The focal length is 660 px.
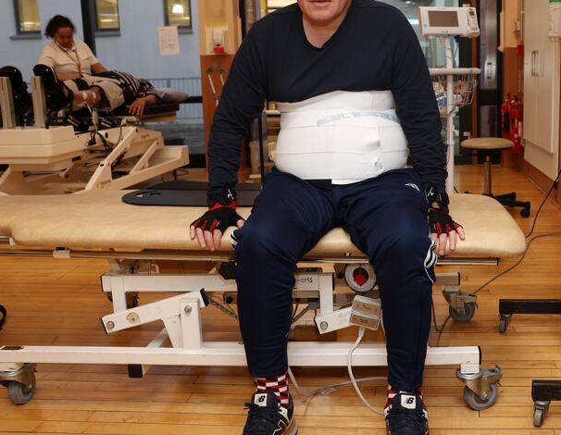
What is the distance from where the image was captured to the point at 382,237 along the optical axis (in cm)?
146

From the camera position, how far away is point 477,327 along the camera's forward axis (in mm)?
2193

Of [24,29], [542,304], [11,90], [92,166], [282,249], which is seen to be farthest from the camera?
[24,29]

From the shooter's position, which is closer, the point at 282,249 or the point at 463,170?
the point at 282,249

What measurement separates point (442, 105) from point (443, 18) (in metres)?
0.44

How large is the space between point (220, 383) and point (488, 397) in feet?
2.39

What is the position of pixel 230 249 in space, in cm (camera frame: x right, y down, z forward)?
(-12, 8, 162)

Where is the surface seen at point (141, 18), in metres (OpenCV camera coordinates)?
(-1.37, -1.96, 6.48)

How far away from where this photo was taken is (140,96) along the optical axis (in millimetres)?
5102

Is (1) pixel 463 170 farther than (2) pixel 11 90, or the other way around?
(1) pixel 463 170

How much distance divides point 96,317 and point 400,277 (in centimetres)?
139

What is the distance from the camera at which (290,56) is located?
1.67 m

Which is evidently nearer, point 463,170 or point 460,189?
point 460,189

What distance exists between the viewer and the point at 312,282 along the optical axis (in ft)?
5.54

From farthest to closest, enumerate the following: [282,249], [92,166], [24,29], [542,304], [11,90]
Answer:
[24,29] > [92,166] > [11,90] > [542,304] > [282,249]

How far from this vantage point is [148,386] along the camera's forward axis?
1892 millimetres

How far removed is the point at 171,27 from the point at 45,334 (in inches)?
172

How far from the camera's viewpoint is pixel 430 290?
1.46 m

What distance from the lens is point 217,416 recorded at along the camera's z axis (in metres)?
1.71

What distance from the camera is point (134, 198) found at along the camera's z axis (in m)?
1.97

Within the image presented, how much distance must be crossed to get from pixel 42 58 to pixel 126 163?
997 millimetres

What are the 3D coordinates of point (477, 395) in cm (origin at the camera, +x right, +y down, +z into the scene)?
(49, 45, 165)

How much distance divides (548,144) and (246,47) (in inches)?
113
